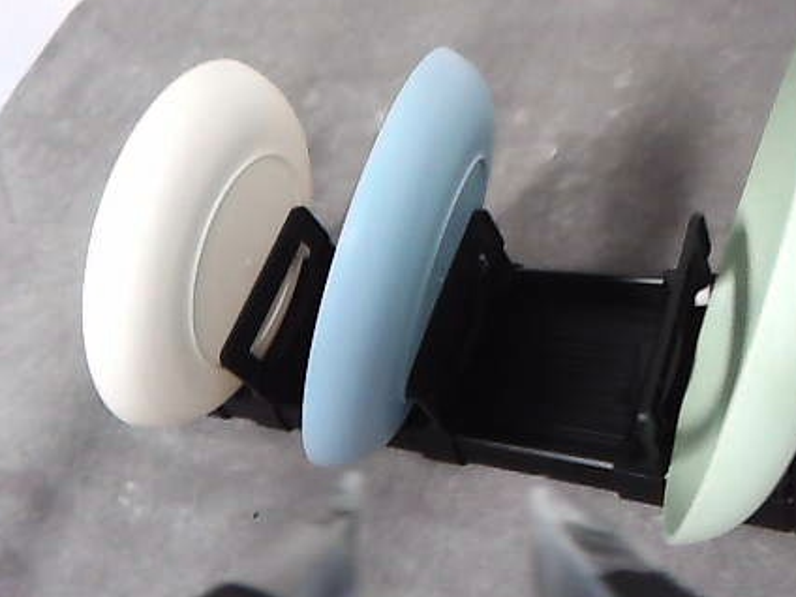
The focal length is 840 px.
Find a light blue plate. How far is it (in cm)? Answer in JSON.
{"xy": [423, 183], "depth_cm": 31.1}
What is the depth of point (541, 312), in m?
0.465
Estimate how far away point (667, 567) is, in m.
0.376
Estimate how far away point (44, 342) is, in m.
0.656
